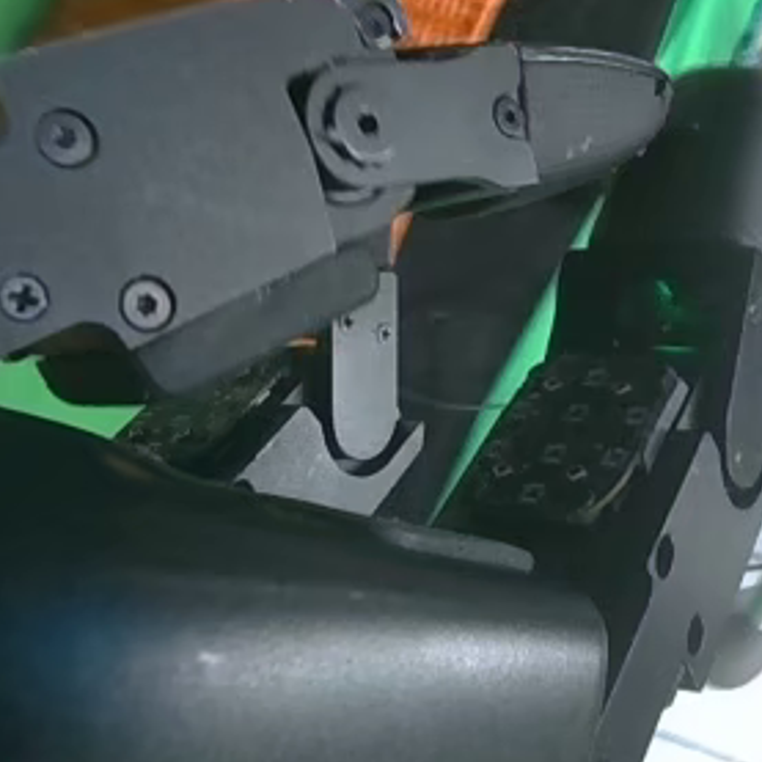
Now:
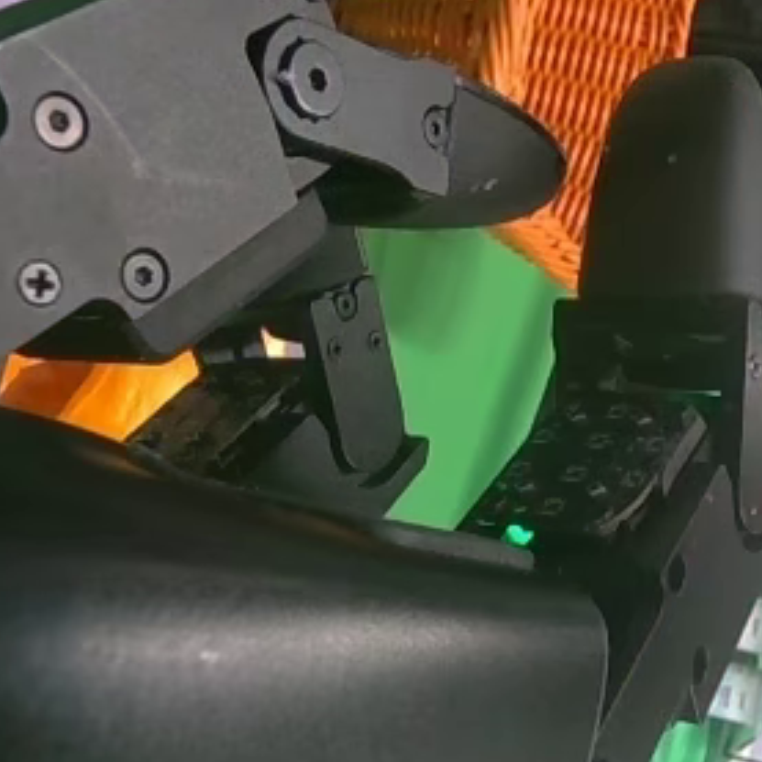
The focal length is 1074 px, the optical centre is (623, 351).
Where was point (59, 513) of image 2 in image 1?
on the gripper
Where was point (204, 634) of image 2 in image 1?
on the gripper
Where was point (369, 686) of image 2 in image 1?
on the gripper
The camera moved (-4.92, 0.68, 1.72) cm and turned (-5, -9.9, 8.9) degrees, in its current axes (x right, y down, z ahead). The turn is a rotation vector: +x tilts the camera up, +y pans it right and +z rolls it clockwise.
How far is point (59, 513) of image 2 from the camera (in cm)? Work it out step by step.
Same point in image 1: it moves with the camera, so can't triangulate
Depth ≈ 6.7 cm
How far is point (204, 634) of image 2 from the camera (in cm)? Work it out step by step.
Same point in image 1: it moves with the camera, so can't triangulate
Depth ≈ 6.8 cm
